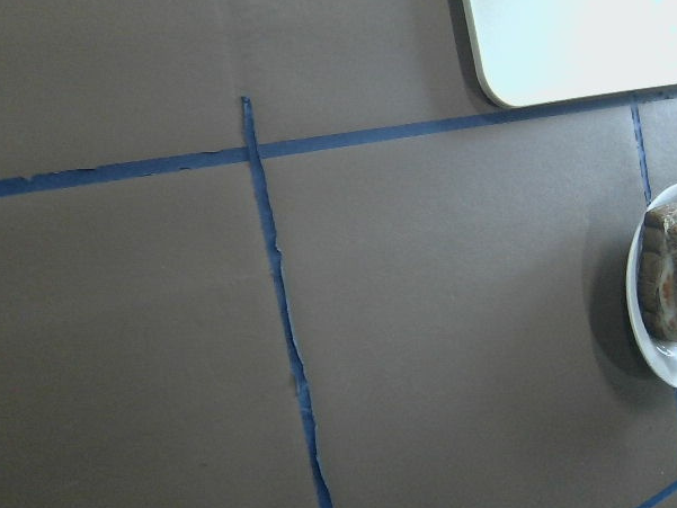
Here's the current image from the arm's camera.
- How far does the camera sit from point (426, 448)?
- 40.3 centimeters.
- Point (317, 258) is how far from the camera?
- 36.6 centimeters.
- Find out if point (230, 302) is farther than 50 centimeters from the camera
Answer yes or no.
- No.
- How far is point (624, 279) from me, looking through this camera?
- 50.9 centimeters.
- Which is further into the scene, point (12, 293) or point (452, 11)?
- Point (452, 11).
- Distance of point (246, 212) from the lens?
- 34.4 centimeters.
- What is the direct line distance between point (452, 11) and point (12, 293)?
- 37.3 centimeters.
